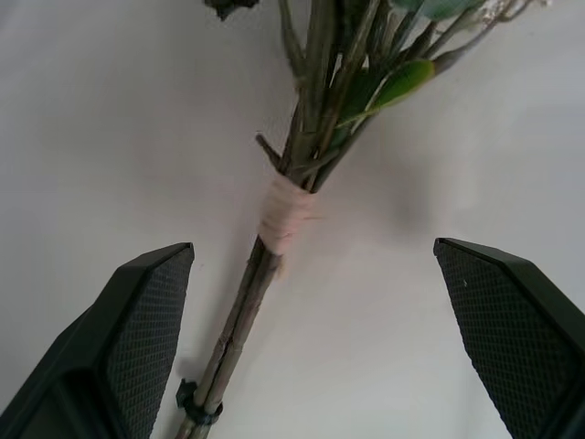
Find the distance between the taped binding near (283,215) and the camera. About 10 cm
